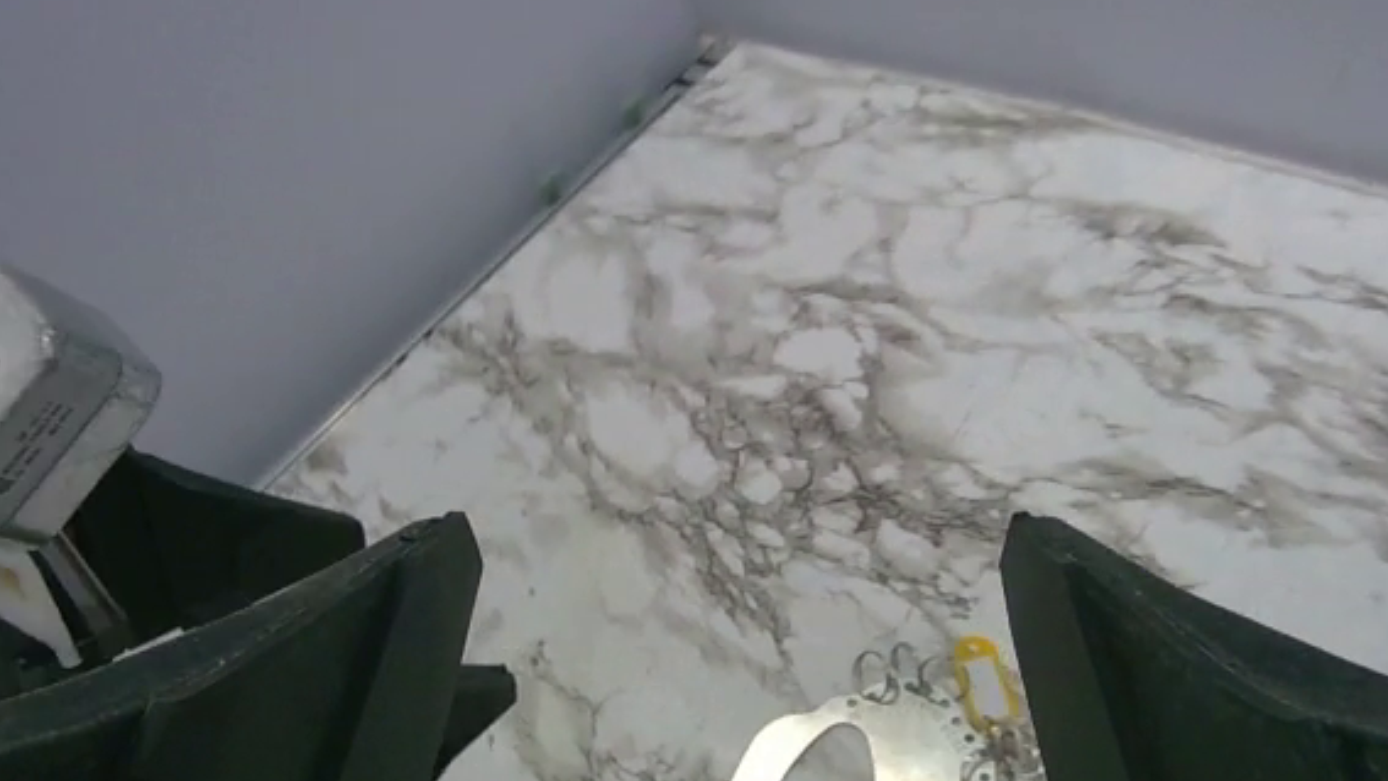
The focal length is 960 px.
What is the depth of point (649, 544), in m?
0.532
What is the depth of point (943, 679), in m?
0.449
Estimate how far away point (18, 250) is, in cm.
52.1
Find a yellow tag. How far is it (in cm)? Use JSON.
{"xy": [1004, 706], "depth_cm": 43.6}
